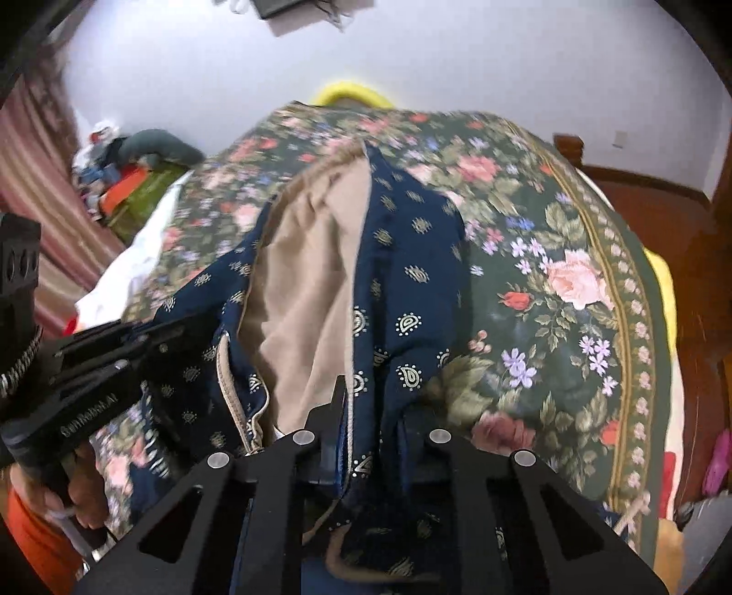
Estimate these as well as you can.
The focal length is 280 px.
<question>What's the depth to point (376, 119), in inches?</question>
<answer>Maybe 15.6 in.</answer>
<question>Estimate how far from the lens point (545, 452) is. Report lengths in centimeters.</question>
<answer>Its depth is about 13.0 cm.</answer>
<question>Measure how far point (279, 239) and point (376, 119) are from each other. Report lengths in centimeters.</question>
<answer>~33.8 cm</answer>
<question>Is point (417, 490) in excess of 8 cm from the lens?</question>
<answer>No.</answer>
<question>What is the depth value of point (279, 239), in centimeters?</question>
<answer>The camera is 20.6 cm from point (279, 239).</answer>
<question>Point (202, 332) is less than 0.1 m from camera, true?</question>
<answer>No.</answer>
